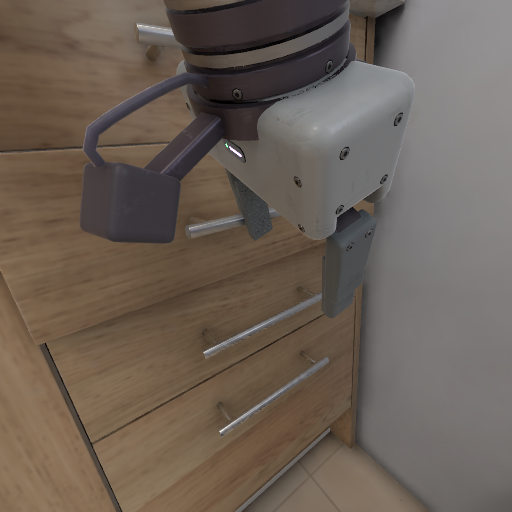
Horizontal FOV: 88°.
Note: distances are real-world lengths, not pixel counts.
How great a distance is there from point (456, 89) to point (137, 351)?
0.489 meters

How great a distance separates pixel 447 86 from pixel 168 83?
40.0cm

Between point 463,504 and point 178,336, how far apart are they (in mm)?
605

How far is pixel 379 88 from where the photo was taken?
81 mm

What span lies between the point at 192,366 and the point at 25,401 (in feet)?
0.525

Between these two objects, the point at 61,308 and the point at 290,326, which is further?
the point at 290,326

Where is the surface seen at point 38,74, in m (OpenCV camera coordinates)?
(-0.161, -0.134, 0.195)

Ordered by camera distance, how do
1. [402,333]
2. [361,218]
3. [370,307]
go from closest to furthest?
1. [361,218]
2. [402,333]
3. [370,307]

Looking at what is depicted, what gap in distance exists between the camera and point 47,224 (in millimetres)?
196

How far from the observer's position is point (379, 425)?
0.592 m

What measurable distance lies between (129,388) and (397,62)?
544 mm

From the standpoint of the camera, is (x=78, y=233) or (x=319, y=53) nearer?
(x=319, y=53)

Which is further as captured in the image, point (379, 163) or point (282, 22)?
point (379, 163)

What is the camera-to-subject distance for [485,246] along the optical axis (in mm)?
344

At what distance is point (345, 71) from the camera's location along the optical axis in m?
0.091

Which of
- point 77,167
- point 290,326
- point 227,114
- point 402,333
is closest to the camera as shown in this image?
point 227,114

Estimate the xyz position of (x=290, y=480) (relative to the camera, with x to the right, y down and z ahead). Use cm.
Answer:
(8.1, 52.5, 61.7)

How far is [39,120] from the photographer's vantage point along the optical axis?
201mm

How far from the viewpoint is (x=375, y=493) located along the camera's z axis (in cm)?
57.8

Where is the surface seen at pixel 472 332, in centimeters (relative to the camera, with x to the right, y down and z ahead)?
(31.6, 11.2, 38.5)

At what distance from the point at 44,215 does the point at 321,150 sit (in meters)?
0.209

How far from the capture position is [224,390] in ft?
1.229

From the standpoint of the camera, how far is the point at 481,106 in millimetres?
311
